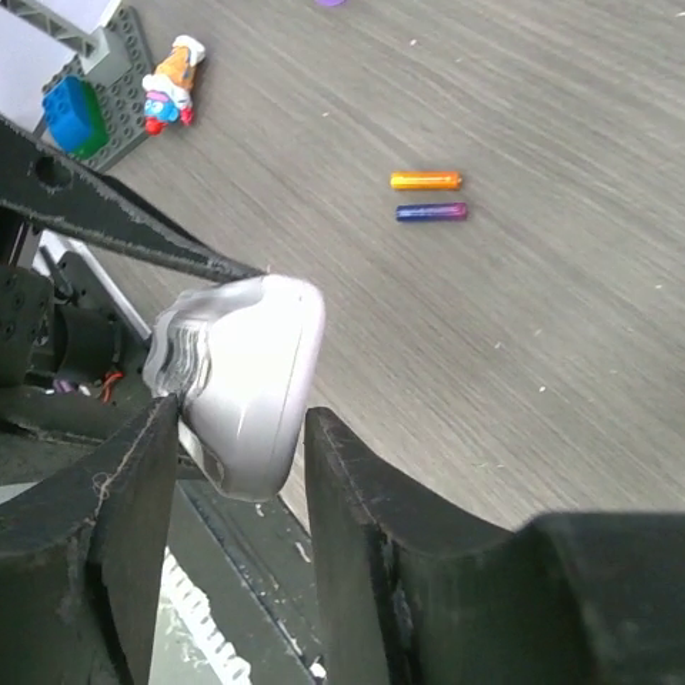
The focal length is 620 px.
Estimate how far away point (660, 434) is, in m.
0.31
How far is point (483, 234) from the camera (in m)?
0.37
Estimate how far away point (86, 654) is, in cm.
6.9
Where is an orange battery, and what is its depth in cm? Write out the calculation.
Pixel: (406, 179)
Edge pixels: (391, 181), (460, 181)
Size in the image = 460 - 391 = 69 px
Real size: about 4.2 cm
Distance from the camera = focal length * real size / size in the image = 620 * 4.2 / 69 = 37.7 cm
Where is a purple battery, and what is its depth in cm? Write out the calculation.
Pixel: (447, 210)
Edge pixels: (395, 213), (467, 211)
Size in the image = sqrt((467 - 395)^2 + (213 - 211)^2) = 72 px
Real size: about 4.3 cm
Distance from the camera = focal length * real size / size in the image = 620 * 4.3 / 72 = 37.0 cm
